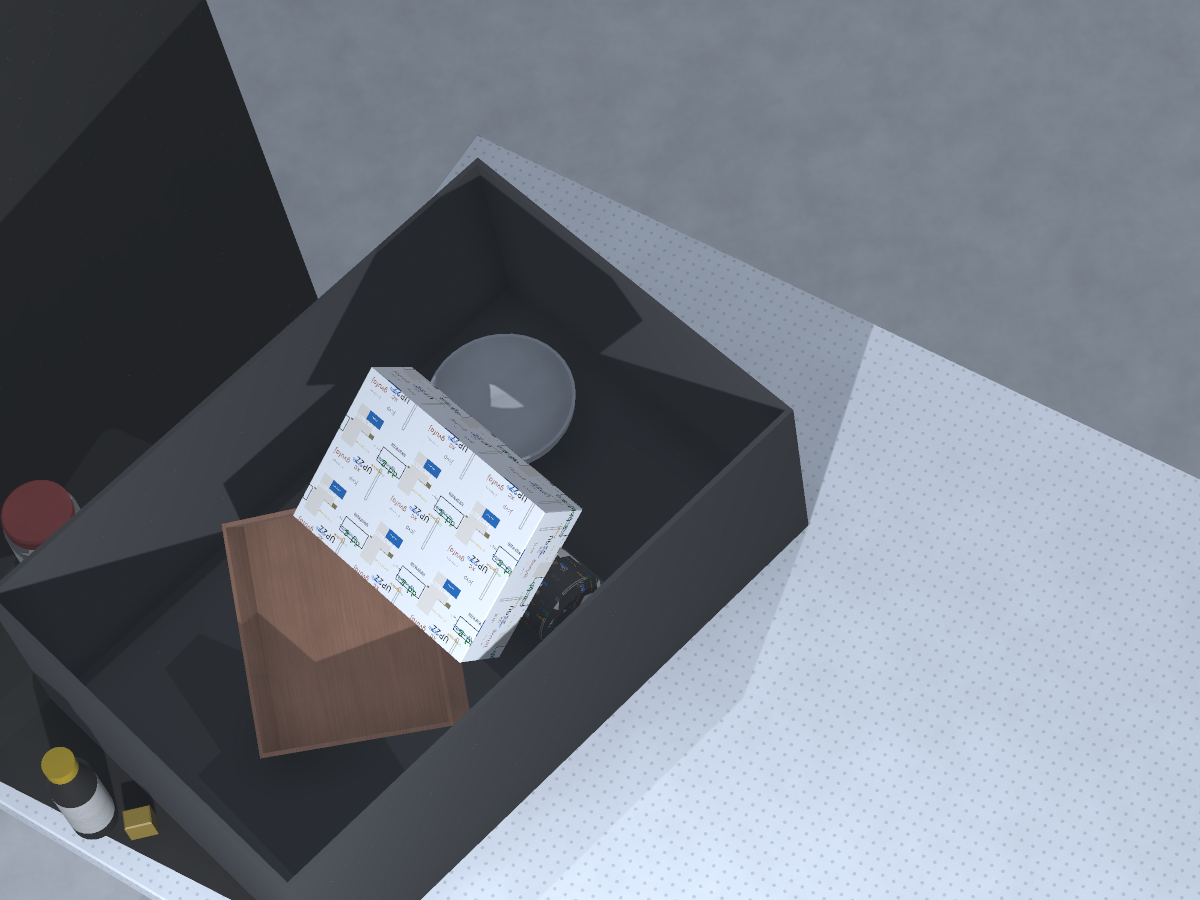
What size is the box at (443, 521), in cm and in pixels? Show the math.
Real size ≈ 22.5 cm
Endpoints: (337, 433), (532, 595)
Size in pixels = √((532 - 337)² + (595 - 433)²) = 254 px
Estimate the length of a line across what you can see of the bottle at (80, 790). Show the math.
Real size ≈ 4.3 cm
Endpoints: (57, 806), (98, 778)
Size in pixels = √((98 - 57)² + (806 - 778)²) = 50 px
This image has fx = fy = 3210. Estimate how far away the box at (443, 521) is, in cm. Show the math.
Distance = focal length × real size / size in pixels = 3210 × 22.5 / 254 = 284.4 cm
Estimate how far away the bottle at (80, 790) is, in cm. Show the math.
Distance = focal length × real size / size in pixels = 3210 × 4.3 / 50 = 276.1 cm
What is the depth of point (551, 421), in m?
3.04
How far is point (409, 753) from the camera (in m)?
2.90
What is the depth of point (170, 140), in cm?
341.9
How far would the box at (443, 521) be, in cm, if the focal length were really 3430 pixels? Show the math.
Distance = focal length × real size / size in pixels = 3430 × 22.5 / 254 = 303.8 cm
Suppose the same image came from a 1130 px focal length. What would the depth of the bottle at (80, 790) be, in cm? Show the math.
Distance = focal length × real size / size in pixels = 1130 × 4.3 / 50 = 97.2 cm
